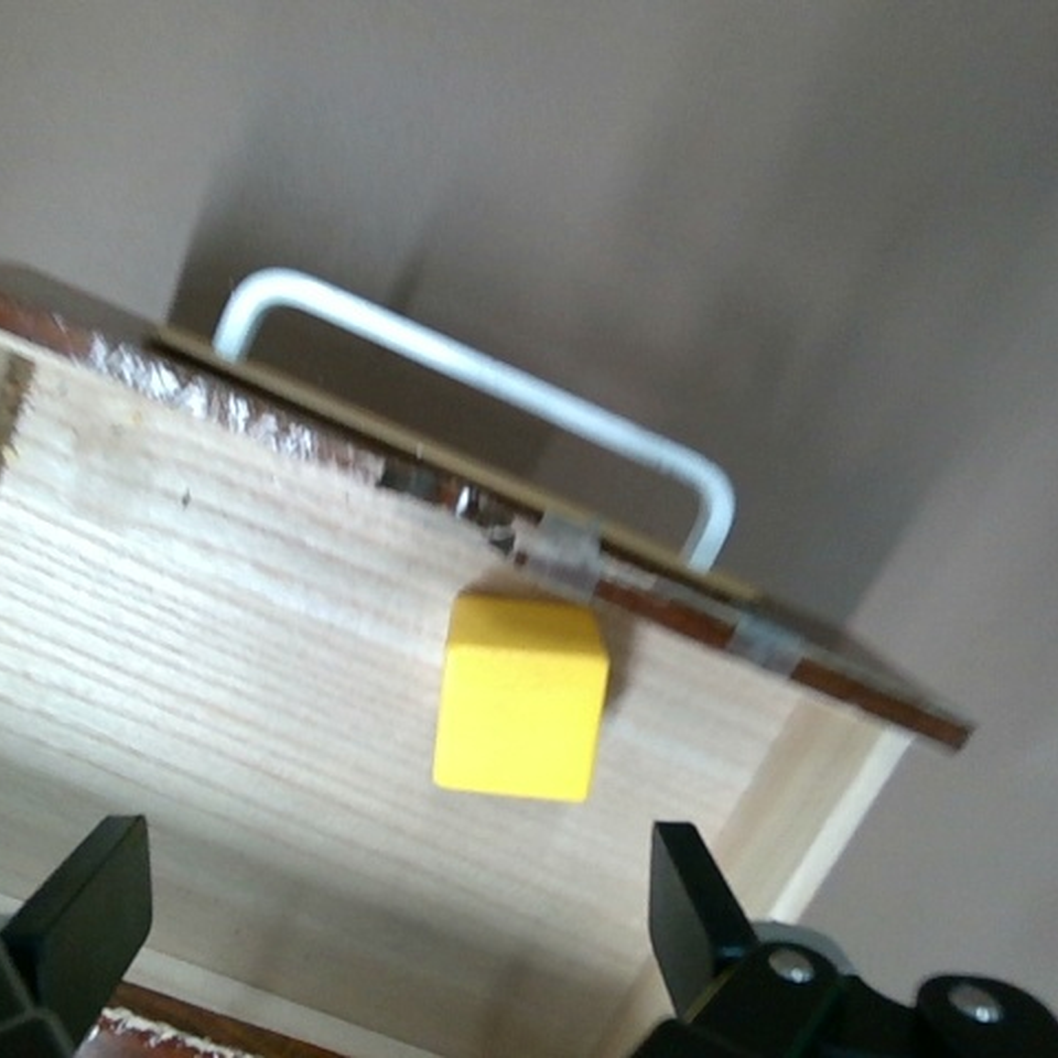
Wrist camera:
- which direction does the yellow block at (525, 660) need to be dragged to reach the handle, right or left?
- left
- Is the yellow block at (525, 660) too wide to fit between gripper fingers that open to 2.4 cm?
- yes
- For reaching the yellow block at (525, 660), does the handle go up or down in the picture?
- down
